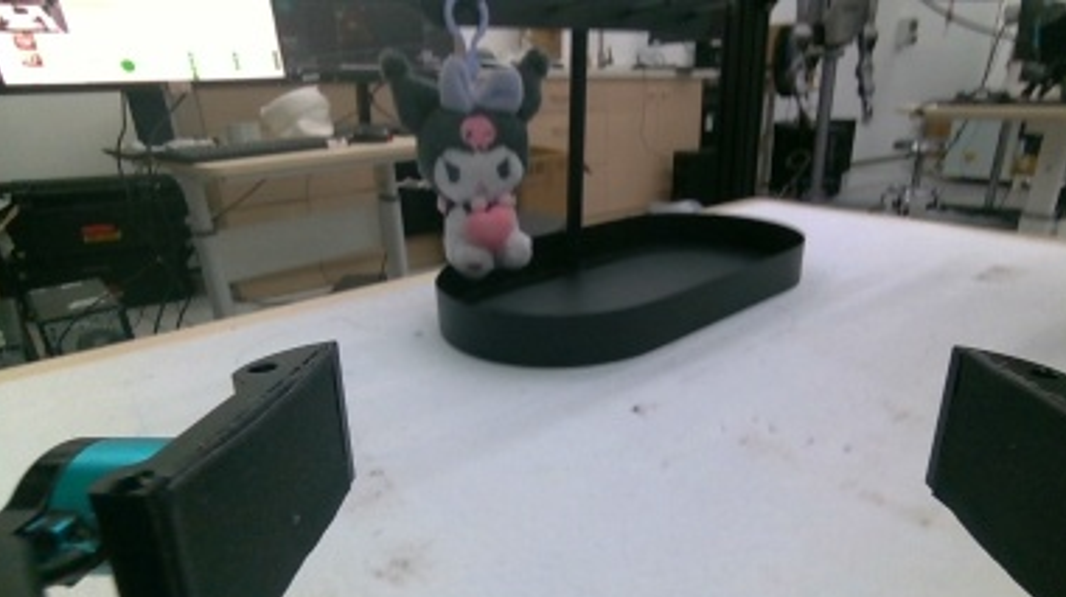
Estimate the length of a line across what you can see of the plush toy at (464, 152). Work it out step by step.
Physical size ≈ 12.3 cm
Edge pixels: (464, 57), (464, 273)
Apparent size = 273 - 57 = 216 px
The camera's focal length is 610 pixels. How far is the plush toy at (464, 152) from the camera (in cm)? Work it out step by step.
Distance from the camera = focal length × physical size / apparent size = 610 × 12.3 / 216 = 34.7 cm
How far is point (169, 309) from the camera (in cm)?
231.8
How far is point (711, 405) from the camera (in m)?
0.28
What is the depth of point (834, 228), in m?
0.61
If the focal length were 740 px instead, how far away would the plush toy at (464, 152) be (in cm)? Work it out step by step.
Distance from the camera = focal length × physical size / apparent size = 740 × 12.3 / 216 = 42.1 cm
